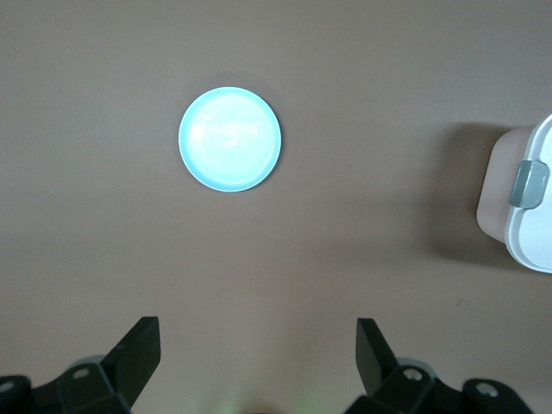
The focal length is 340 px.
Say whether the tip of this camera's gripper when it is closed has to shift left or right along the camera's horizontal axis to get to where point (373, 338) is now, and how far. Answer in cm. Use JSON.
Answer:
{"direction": "right", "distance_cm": 4.8}

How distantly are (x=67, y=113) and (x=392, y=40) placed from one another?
1.981 feet

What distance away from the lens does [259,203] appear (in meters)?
0.632

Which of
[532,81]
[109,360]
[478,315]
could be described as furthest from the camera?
[478,315]

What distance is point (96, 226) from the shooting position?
650 millimetres

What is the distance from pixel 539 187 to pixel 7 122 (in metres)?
0.892

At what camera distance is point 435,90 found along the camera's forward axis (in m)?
0.588

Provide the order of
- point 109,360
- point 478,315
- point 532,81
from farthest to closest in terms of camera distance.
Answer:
point 478,315, point 532,81, point 109,360

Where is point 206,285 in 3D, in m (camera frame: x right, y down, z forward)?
(-0.143, 0.149, 0.663)

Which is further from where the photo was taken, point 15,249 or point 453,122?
point 15,249

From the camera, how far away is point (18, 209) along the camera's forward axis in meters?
0.650

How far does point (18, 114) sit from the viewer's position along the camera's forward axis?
2.032 ft

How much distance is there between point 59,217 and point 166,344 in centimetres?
33.1

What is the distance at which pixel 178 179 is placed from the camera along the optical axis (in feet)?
2.067

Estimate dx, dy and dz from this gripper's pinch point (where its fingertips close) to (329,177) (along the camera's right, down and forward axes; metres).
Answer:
(0.105, -0.124, 0.456)

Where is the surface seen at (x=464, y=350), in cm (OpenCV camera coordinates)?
(37.4, 28.1, 66.6)

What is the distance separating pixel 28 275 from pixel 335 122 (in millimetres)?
678

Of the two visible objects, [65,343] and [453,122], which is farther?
[65,343]

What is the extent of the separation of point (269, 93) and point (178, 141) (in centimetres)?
18.9

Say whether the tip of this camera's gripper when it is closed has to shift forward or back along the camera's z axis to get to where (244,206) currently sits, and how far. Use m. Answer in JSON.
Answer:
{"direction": "forward", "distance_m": 0.470}

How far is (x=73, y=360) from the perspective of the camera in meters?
0.700

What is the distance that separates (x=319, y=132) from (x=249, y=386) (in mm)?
536

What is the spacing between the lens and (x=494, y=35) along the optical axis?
57.1cm

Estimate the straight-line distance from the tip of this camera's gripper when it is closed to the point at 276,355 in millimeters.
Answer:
569

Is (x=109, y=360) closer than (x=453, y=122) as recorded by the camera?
Yes

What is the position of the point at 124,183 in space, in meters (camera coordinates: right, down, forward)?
(-0.294, -0.052, 0.634)

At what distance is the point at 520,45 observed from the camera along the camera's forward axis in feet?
1.877
